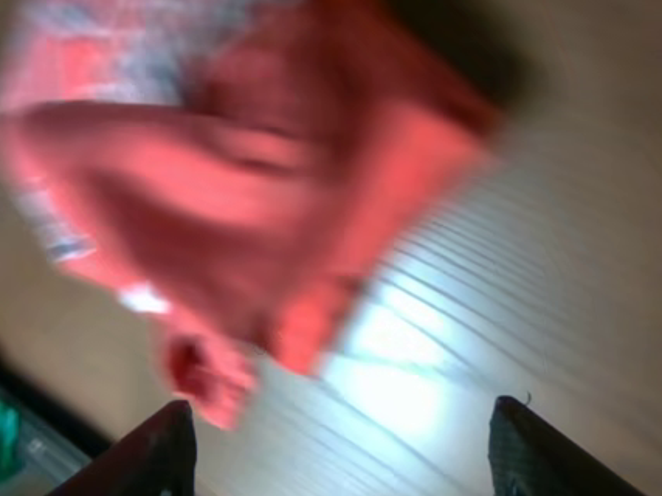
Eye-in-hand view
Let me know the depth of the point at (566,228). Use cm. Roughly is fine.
Somewhere near 20 centimeters.

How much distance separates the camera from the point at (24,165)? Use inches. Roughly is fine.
Roughly 5 inches from the viewpoint.

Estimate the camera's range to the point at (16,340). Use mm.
404 millimeters or so.

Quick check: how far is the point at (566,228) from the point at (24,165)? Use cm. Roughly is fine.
Close to 19 centimeters.

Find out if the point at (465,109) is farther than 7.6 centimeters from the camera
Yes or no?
Yes

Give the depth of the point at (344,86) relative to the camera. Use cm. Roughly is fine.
About 16 centimeters.

